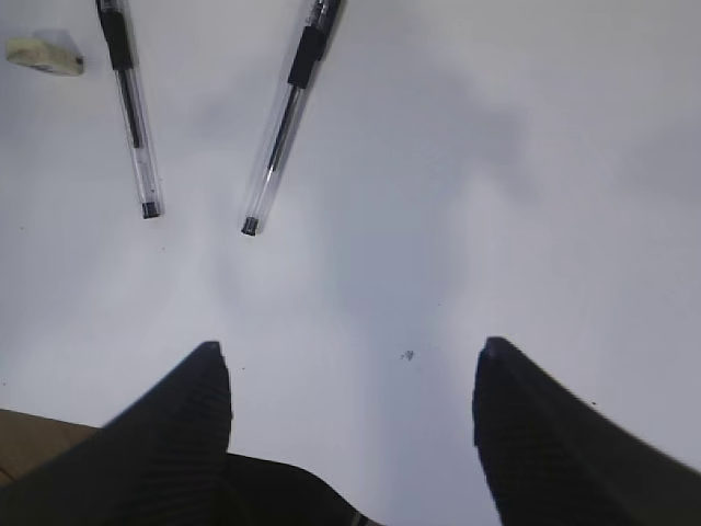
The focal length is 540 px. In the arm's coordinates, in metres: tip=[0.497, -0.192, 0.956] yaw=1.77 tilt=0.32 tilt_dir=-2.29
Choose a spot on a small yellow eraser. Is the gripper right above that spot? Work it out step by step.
Small yellow eraser: pixel (35, 54)
Spot straight below the gripper: (402, 236)
Error right in the image ≈ -0.187 m
Error up in the image ≈ 0.092 m
Image right, in the arm's axes = (cos(yaw), sin(yaw)) = (cos(1.77), sin(1.77)) = (-0.198, 0.980)
Image up, in the arm's axes = (-sin(yaw), cos(yaw)) = (-0.980, -0.198)
Move = error right × image right + error up × image up = -0.187 × (-0.198, 0.980) + 0.092 × (-0.980, -0.198) = (-0.053, -0.201) m
Target = tip + move = (0.497, -0.192) + (-0.053, -0.201) = (0.444, -0.393) m
Distance to move = √((-0.053)² + (-0.201)²) = 0.208 m
Lined up (within 0.02 m)? 0.208 ≥ 0.02, so no
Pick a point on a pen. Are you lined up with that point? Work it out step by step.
Pen: pixel (298, 92)
Spot straight below the gripper: (402, 236)
Error right in the image ≈ -0.057 m
Error up in the image ≈ 0.074 m
Image right, in the arm's axes = (cos(yaw), sin(yaw)) = (cos(1.77), sin(1.77)) = (-0.198, 0.980)
Image up, in the arm's axes = (-sin(yaw), cos(yaw)) = (-0.980, -0.198)
Move = error right × image right + error up × image up = -0.057 × (-0.198, 0.980) + 0.074 × (-0.980, -0.198) = (-0.061, -0.071) m
Target = tip + move = (0.497, -0.192) + (-0.061, -0.071) = (0.436, -0.263) m
Distance to move = √((-0.061)² + (-0.071)²) = 0.094 m
Lined up (within 0.02 m)? 0.094 ≥ 0.02, so no
